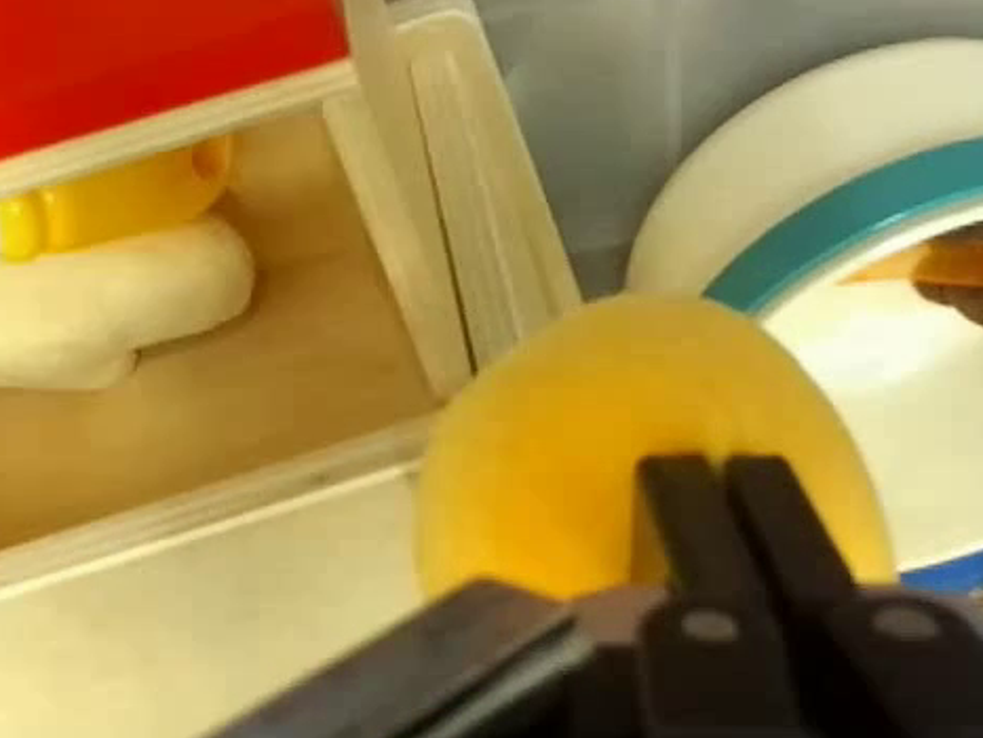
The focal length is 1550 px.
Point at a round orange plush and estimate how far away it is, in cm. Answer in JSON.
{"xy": [654, 376], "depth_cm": 17.8}
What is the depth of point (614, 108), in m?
0.34
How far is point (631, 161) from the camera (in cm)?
35.2
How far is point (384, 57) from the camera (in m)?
0.25
